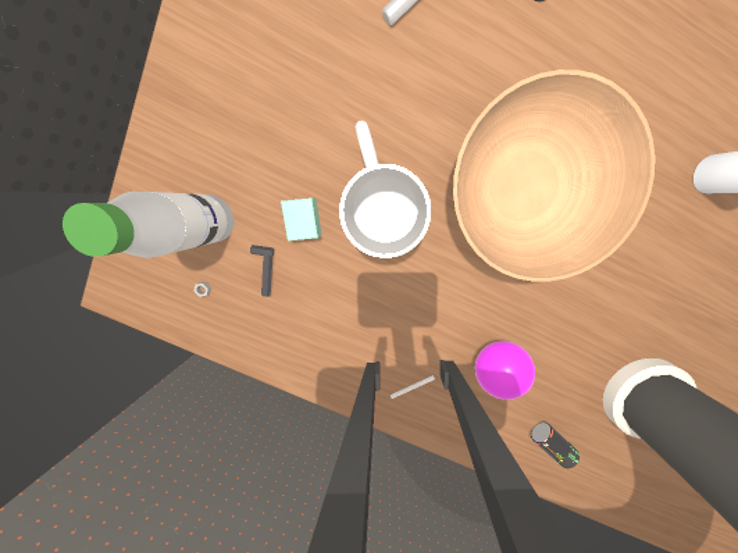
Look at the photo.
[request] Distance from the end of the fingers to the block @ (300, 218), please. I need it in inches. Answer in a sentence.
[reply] It measures 7.2 inches.
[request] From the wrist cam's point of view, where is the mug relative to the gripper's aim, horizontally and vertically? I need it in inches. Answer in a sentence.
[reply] Shift it 0.6 inches to the left and 3.3 inches up.
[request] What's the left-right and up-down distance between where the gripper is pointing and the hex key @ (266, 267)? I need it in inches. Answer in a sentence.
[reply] Move 5.1 inches to the left and 1.0 inches up to align with the hex key @ (266, 267).
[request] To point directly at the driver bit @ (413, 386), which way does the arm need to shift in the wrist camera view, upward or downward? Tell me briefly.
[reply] Direction: down.
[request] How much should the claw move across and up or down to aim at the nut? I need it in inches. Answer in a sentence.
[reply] Move 7.6 inches to the left and 0.3 inches up.
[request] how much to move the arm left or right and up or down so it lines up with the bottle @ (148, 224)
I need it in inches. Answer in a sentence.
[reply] The offset is 6.5 inches to the left and 2.8 inches up.
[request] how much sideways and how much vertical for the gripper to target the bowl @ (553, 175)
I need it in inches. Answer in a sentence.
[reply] Go 5.6 inches to the right and 4.3 inches up.
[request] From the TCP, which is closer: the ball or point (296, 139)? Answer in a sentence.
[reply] Closer one's the ball.
